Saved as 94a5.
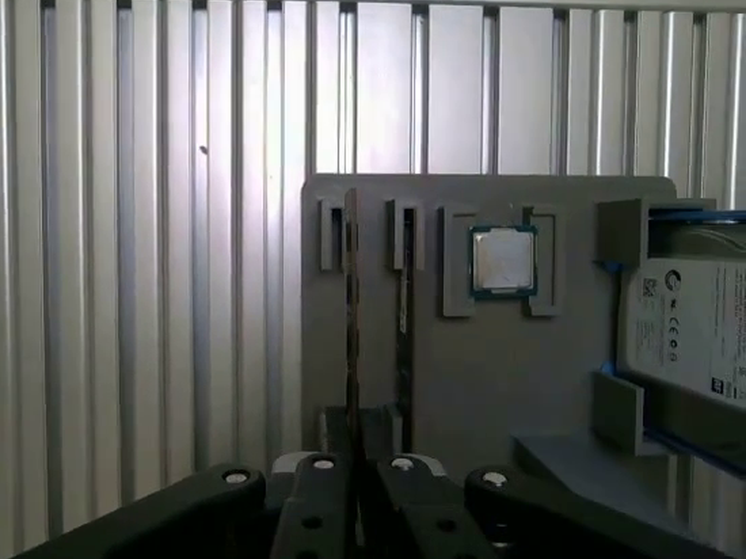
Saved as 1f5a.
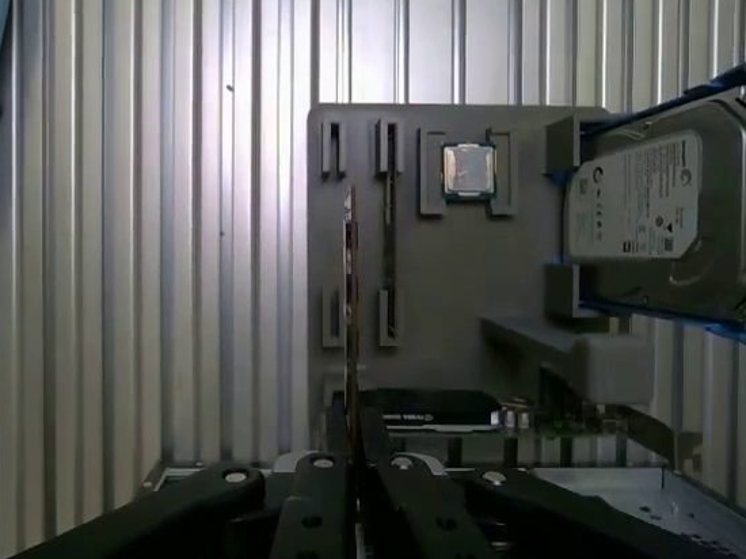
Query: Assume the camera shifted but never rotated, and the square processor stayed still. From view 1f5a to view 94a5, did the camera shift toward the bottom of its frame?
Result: No.
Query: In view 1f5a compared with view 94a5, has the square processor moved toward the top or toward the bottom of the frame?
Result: Toward the top.
